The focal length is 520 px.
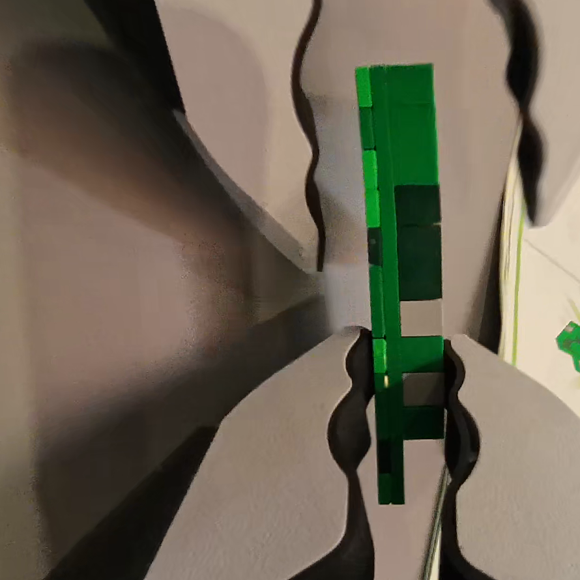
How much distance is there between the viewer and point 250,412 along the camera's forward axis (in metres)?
0.099

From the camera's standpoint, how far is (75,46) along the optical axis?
0.456 feet

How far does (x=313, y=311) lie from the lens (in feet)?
0.521

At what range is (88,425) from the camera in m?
0.128

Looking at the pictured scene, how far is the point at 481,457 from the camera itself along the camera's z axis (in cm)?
7.9

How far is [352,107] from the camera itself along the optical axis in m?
0.173
